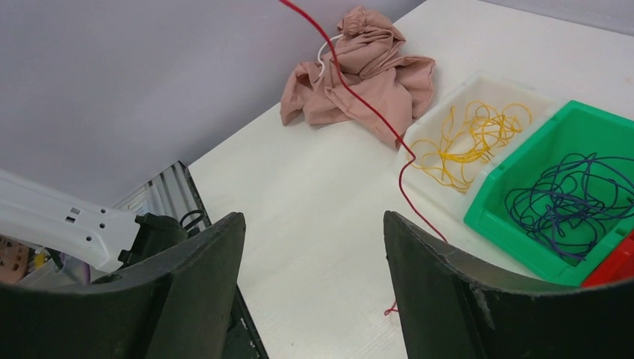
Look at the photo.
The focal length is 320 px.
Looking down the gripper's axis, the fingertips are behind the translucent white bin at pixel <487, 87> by 0.294 metres.
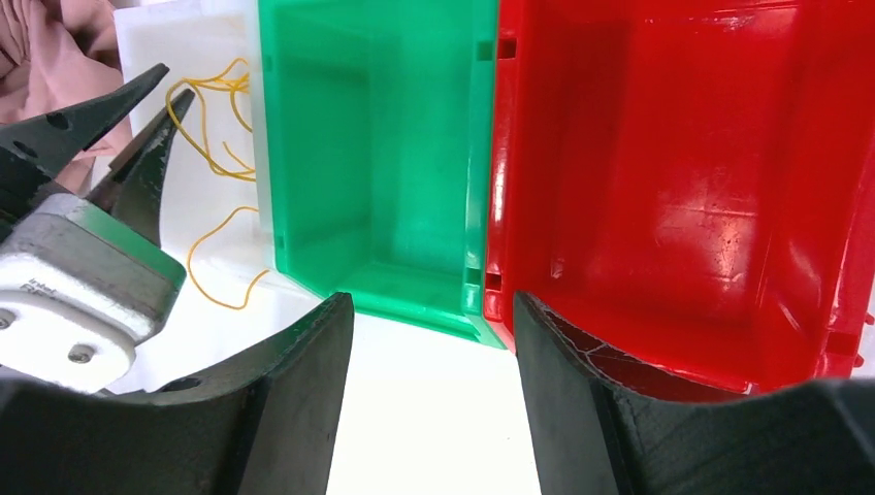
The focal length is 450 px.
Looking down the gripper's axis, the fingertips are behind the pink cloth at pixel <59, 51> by 0.267 metres.
